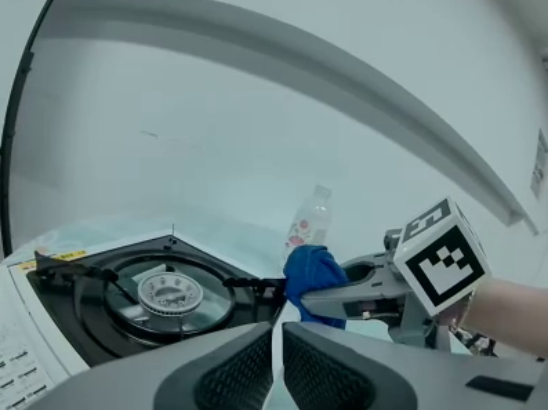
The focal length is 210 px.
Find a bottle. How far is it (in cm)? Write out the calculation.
Pixel: (309, 227)
Edge pixels: (293, 222), (325, 235)
Size in the image = √((325 - 293)² + (235 - 222)²) = 35 px
Actual size ≈ 7.6 cm
Depth = focal length · actual size / size in the image = 210 · 7.6 / 35 = 45.6 cm
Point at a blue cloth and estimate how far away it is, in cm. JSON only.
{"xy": [309, 268], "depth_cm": 24.2}
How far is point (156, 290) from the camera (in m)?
0.20
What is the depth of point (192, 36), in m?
0.61
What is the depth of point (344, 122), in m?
0.80
